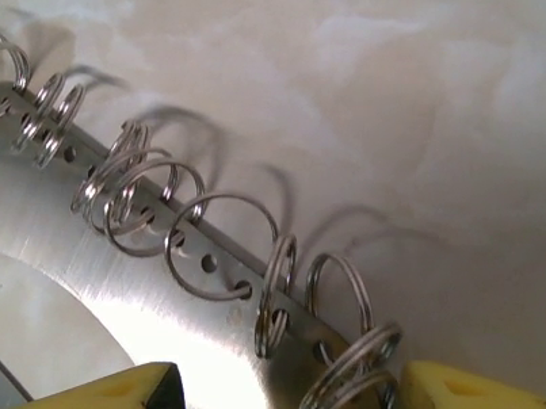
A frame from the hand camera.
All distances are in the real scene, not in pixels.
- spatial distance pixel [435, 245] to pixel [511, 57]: 3.6 cm
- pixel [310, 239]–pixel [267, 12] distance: 5.0 cm
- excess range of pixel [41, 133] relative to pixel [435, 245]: 4.7 cm
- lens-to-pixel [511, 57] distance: 9.1 cm
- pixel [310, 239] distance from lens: 10.6 cm
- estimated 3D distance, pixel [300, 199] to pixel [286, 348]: 3.0 cm
